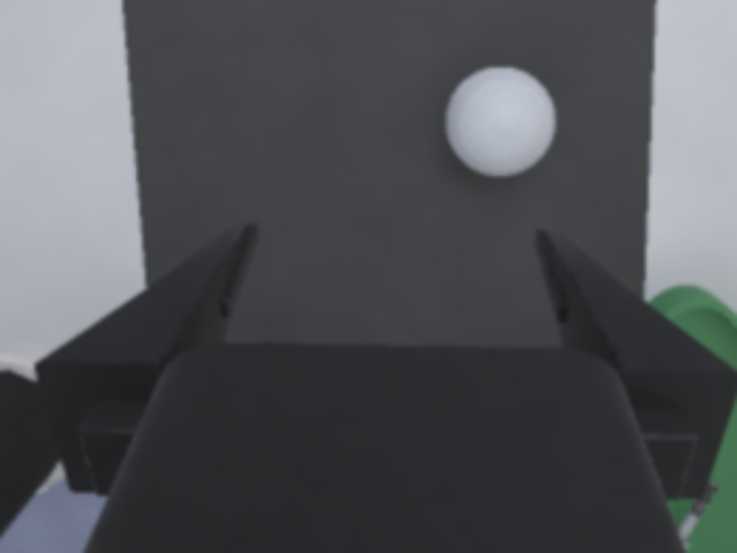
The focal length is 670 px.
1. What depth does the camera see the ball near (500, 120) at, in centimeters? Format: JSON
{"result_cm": 31.1}
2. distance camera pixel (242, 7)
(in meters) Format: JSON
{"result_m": 0.353}
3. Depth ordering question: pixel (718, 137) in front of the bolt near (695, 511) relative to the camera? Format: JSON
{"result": true}
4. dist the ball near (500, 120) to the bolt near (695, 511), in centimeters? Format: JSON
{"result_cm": 28.2}
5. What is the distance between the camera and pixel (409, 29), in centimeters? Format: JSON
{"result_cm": 35.1}
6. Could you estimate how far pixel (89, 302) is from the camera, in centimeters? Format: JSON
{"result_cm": 41.8}
